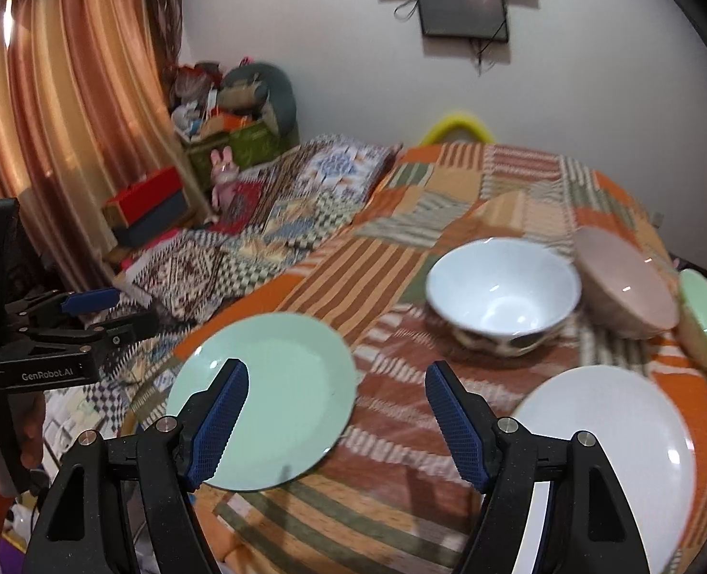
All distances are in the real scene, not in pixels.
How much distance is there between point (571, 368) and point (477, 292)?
12.4 cm

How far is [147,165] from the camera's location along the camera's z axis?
1.23m

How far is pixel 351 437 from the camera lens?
0.649ft

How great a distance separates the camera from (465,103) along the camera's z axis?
1146 mm

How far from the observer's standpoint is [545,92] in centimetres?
92.6

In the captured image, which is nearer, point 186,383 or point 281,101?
point 186,383

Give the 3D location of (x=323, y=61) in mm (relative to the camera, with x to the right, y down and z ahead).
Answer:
(-135, -1187, 1220)

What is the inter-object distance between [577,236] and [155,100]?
1879 mm

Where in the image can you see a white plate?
(611, 451)

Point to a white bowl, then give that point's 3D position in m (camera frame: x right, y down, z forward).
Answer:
[502, 290], at (0.155, 0.003, 0.280)

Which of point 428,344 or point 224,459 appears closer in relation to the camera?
point 224,459

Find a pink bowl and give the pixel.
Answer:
[627,286]

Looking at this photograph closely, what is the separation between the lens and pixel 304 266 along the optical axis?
0.40 metres

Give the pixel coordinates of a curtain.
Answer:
(56, 118)

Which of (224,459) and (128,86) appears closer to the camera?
(224,459)

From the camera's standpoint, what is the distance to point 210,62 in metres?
1.24

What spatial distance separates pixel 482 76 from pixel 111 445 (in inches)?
61.35

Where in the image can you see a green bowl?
[703,319]

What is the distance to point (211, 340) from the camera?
0.29 m

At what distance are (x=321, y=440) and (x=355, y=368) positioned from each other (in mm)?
73

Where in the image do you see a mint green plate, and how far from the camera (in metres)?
(276, 381), 0.249 metres

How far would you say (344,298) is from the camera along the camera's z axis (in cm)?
33.0

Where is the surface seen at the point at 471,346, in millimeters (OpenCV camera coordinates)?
(98, 49, 229)
